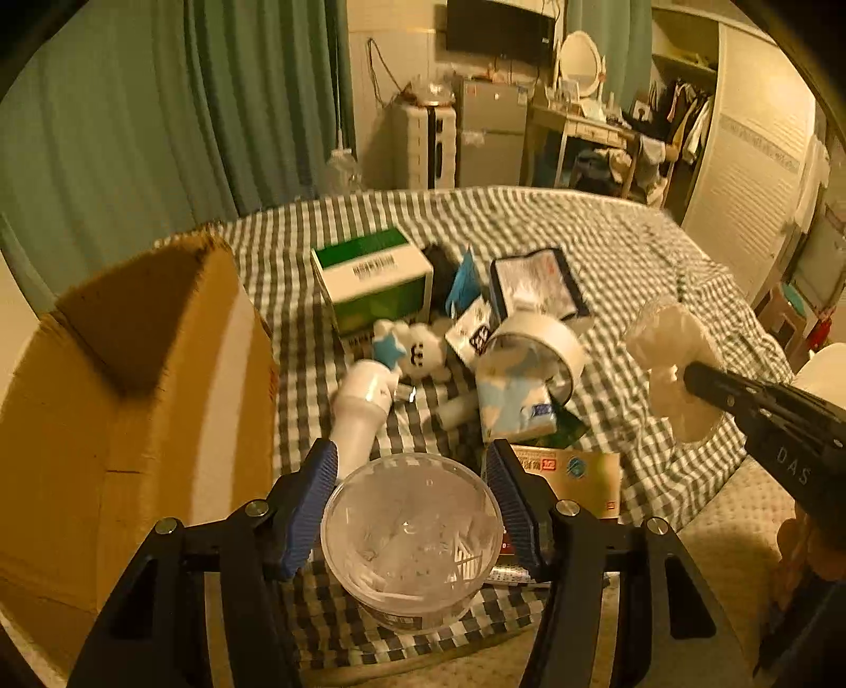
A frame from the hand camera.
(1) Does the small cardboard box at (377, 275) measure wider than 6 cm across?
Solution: yes
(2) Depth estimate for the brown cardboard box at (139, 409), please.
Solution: 25.0 cm
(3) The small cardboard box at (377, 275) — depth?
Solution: 25.7 cm
